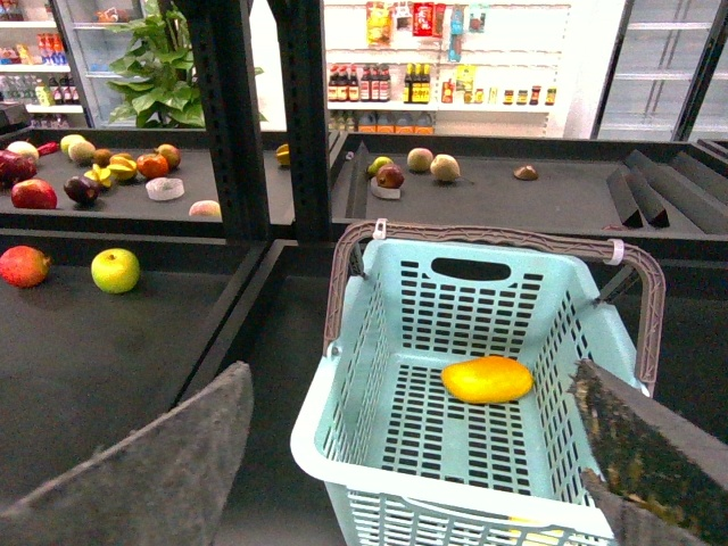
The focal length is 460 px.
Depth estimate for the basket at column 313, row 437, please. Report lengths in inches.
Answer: 14.1
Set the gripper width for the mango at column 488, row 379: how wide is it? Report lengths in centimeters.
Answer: 6.3
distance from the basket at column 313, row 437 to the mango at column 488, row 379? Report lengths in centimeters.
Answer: 32.0
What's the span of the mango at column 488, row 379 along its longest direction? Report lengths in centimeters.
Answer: 12.1
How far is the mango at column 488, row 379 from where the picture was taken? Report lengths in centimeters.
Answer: 60.2
